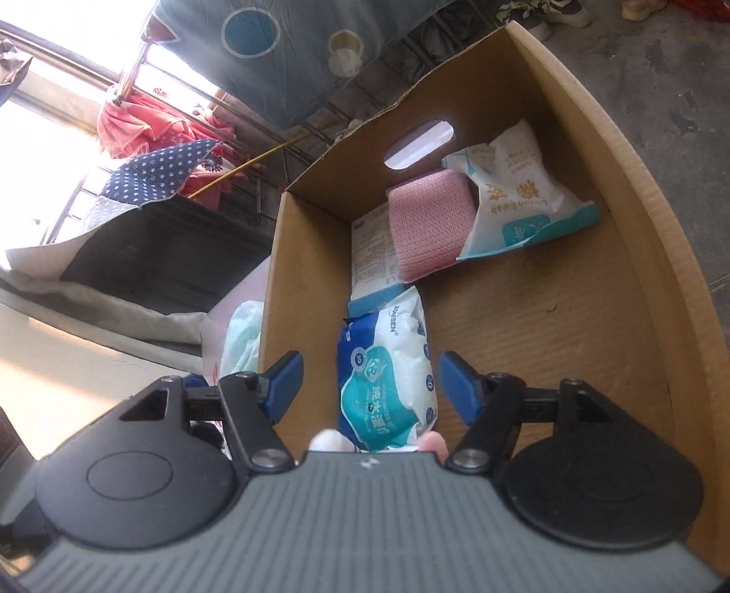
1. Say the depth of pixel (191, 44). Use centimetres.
92.9
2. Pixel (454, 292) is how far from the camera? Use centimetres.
29.0
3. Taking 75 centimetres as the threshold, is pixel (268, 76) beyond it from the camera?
yes
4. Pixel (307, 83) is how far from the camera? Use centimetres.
116.9
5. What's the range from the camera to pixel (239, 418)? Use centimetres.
6.8
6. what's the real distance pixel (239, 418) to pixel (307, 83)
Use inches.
54.4
